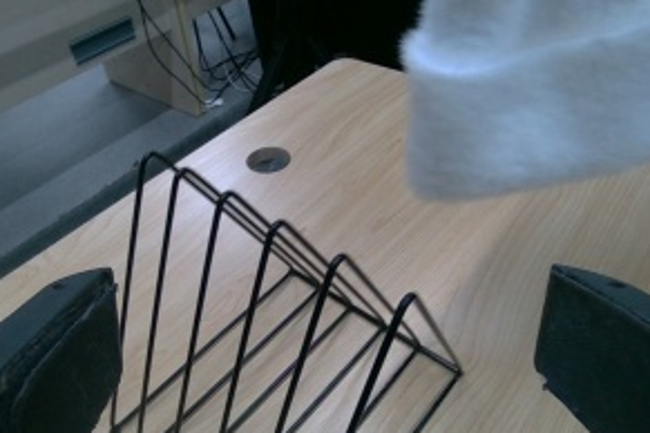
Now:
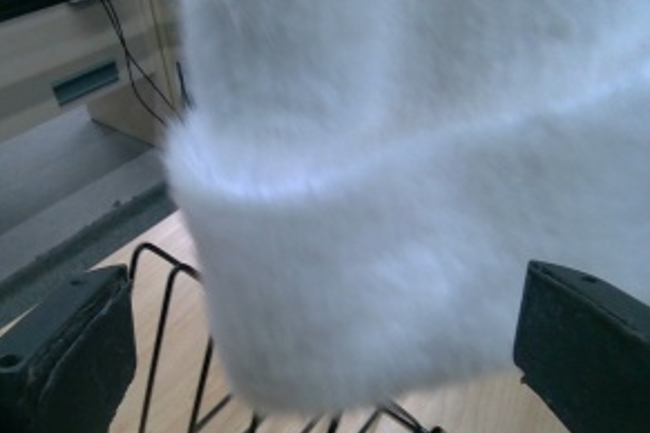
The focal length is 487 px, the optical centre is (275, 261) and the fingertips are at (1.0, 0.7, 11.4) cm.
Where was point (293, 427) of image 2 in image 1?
[280, 363]
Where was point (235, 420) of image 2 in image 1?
[228, 354]
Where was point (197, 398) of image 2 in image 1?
[193, 333]
